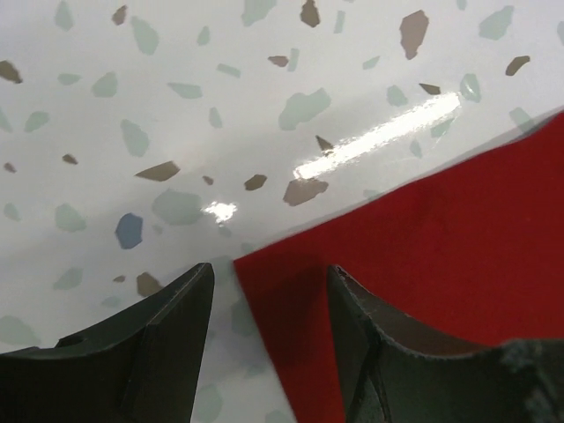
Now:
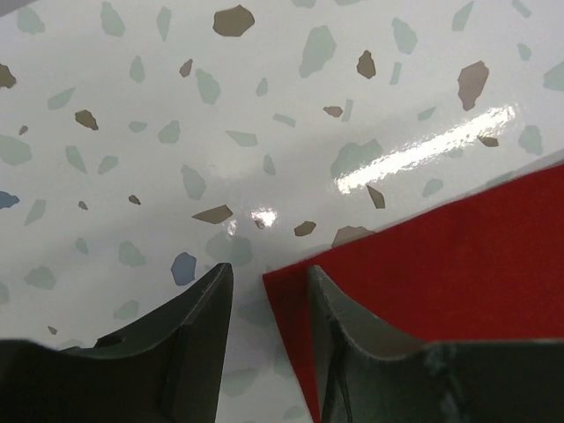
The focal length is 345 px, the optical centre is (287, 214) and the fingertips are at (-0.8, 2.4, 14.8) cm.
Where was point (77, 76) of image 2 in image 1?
out of view
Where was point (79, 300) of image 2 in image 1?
[12, 273]
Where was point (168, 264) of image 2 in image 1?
[112, 227]
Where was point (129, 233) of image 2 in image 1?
[65, 195]
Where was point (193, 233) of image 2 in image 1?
[137, 193]
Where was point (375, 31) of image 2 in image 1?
out of view
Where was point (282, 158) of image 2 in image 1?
[228, 110]
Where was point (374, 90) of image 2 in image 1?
[318, 39]
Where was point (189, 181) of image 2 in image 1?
[130, 137]
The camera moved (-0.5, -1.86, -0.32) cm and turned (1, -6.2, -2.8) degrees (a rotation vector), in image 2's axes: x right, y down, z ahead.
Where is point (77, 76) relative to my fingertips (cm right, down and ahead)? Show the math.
In image 1: out of view, so can't triangulate
Estimated depth ~ 16.0 cm
Right of the camera ~ -9.9 cm
Down from the camera ~ -6.5 cm
From the fingertips = (right, down, depth) - fingertips = (-9.9, -6.5, 16.0) - (-0.8, 2.4, 14.8) = (-9.1, -8.9, 1.2) cm
Between the fingers? no
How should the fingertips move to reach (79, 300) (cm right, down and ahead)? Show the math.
In image 1: (12, 273)
Lens distortion: small
Corrected for the turn = (12, 273) rotated by (-1, 6.2, 2.8) degrees = (65, 263)
Shift in y = 263 - 300 = -37 px
Pixels from centre = 263 - 214 = 49 px
Depth = (focal length * move down - pixels from centre * move ahead) / shift = (345 * (-1.86) - 49 * (-0.32)) / (-37) = (-641.7 - (-15.68)) / (-37) = -626.02 / (-37) = 16.9 cm
Right of the camera = (x - centre x) * depth / focal length = (79 - 287) * 16.9 / 345 = -10.2 cm
Down from the camera = (y - centre y) * depth / focal length = (300 - 214) * 16.9 / 345 = 4.2 cm
From the fingertips = (right, down, depth) - fingertips = (-10.2, 4.2, 16.9) - (-0.8, 2.4, 14.8) = (-9.4, 1.8, 2.1) cm
Between the fingers? no
